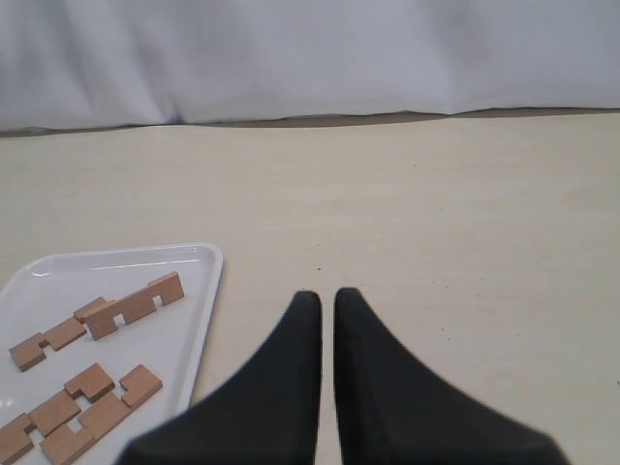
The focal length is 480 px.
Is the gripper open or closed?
Almost closed, with a narrow gap.
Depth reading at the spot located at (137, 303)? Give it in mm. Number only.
375
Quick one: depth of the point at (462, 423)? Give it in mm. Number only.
60
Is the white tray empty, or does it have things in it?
It has things in it.
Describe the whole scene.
A pale wooden table fills most of the view, with a white tray of reddish-brown blocks at the lower left. Two black gripper fingers reach in from the bottom over a bare part of the table. A whitish cloth or curtain hangs behind the table.
